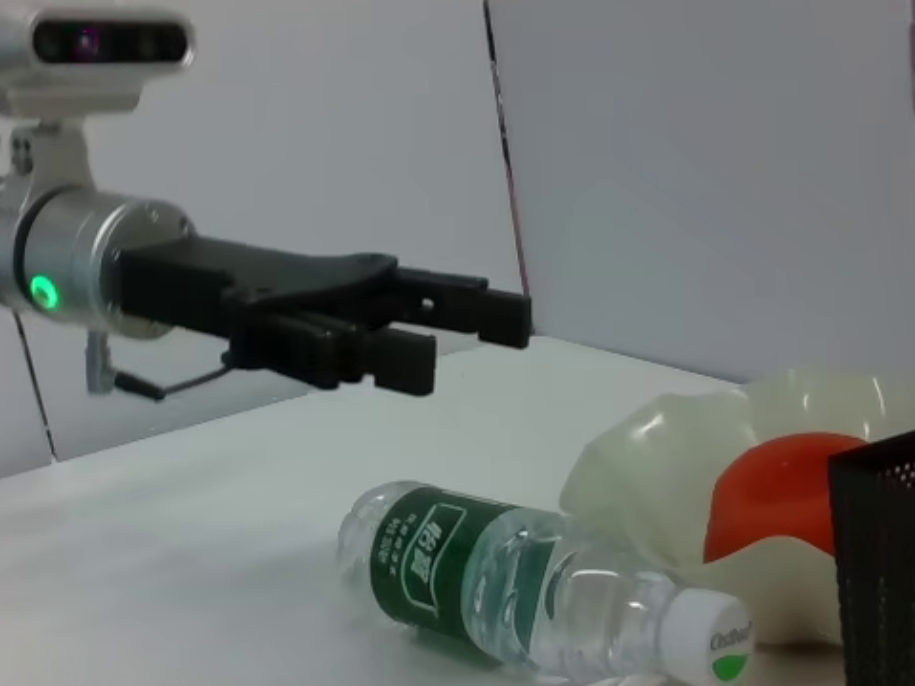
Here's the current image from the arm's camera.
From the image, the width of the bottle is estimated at 60 mm.
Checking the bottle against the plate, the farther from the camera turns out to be the plate.
